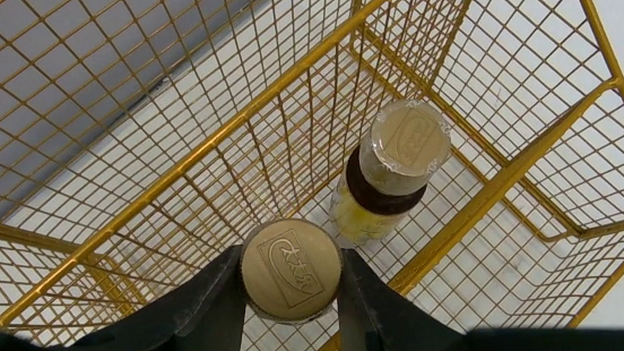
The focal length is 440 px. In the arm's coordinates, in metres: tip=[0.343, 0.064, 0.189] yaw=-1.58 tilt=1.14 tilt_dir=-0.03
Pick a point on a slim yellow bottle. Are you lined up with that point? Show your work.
Slim yellow bottle: pixel (291, 268)
Spot straight below the gripper: (293, 257)
Gap right in the picture ~ -0.001 m
Gap up in the picture ~ -0.006 m
Picture right, in the arm's axes = (cos(yaw), sin(yaw)) = (cos(-1.58), sin(-1.58)) = (-0.009, -1.000)
Picture up, in the arm's axes = (-sin(yaw), cos(yaw)) = (1.000, -0.009)
Move = gap right * picture right + gap up * picture up = -0.001 * (-0.009, -1.000) + (-0.006) * (1.000, -0.009) = (-0.006, 0.001) m
Goal = tip + move = (0.343, 0.064) + (-0.006, 0.001) = (0.337, 0.065) m
Distance to move = sqrt((-0.006)**2 + 0.001**2) = 0.006 m
Lined up (within 0.02 m)? 0.006 < 0.02, so yes
